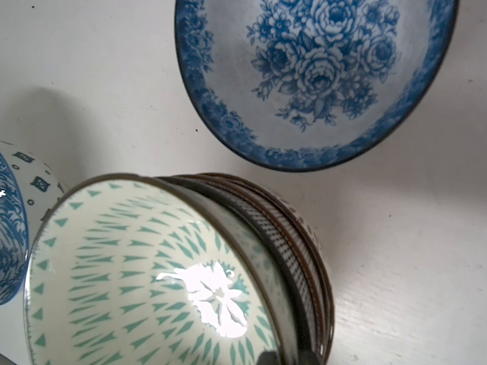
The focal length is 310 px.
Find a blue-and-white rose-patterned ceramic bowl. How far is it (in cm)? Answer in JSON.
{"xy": [316, 15], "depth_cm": 16.2}
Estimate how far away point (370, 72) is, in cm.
15.2
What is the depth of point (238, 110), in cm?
15.4
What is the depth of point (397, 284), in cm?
17.2
